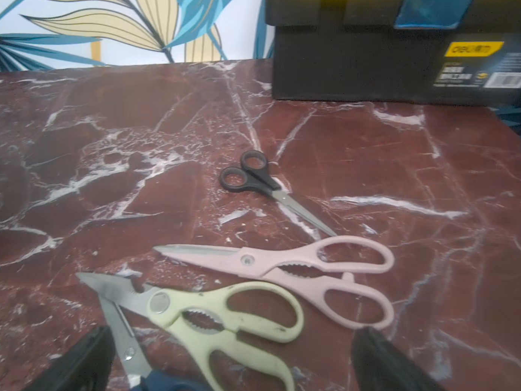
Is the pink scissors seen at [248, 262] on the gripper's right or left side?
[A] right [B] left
[A]

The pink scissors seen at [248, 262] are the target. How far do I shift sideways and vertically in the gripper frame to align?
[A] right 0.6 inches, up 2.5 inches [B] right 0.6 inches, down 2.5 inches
[B]

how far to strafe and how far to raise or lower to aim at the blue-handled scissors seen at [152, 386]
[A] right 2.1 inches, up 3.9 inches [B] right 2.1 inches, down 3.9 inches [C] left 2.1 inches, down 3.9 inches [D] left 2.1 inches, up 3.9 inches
[C]

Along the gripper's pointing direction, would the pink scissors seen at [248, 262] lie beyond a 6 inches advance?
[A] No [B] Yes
[A]

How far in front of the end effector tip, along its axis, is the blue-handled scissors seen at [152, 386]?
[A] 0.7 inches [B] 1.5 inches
[B]

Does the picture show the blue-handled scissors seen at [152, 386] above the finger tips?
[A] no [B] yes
[A]

